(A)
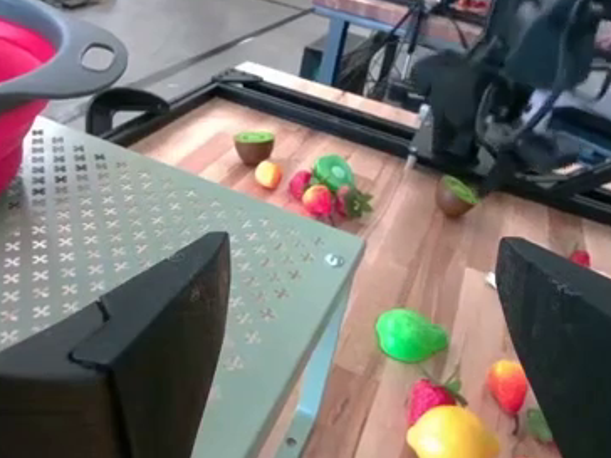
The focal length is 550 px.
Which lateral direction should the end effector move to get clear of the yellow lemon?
left

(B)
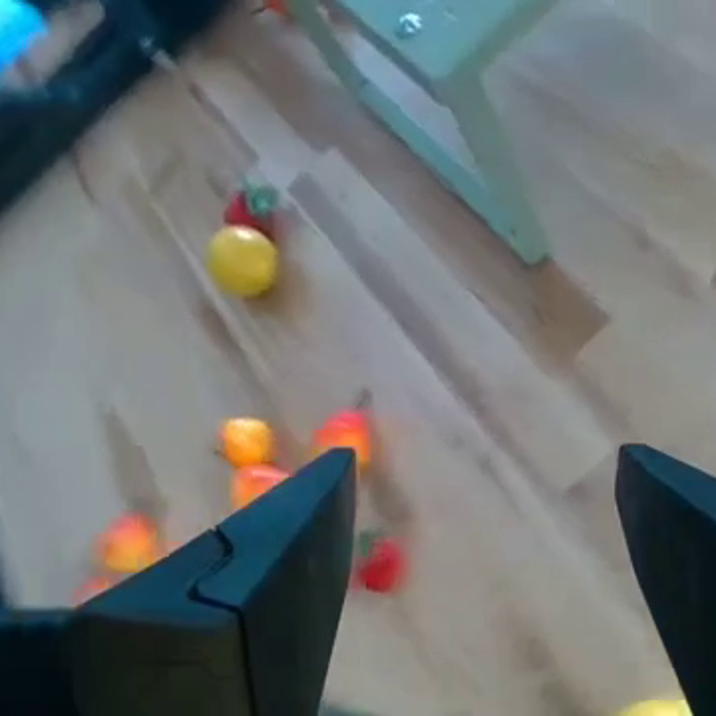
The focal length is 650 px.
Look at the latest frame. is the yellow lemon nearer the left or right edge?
left

